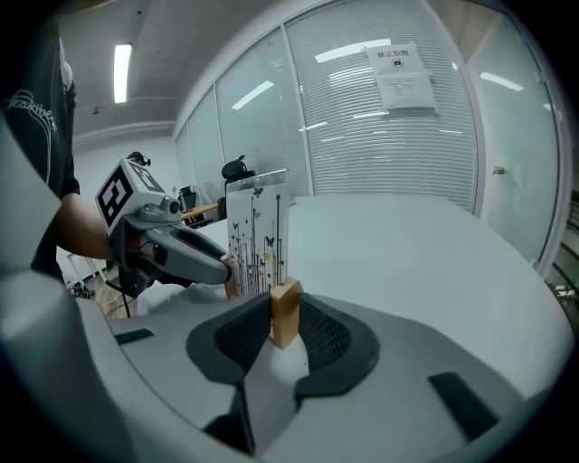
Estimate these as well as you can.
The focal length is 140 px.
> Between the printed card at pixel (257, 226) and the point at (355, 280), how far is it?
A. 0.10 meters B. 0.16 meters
B. 0.16 meters
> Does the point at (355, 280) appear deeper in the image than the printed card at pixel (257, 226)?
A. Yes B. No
A. Yes
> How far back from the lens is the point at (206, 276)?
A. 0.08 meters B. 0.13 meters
B. 0.13 meters
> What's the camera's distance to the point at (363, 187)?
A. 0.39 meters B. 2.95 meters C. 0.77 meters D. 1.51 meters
C. 0.77 meters
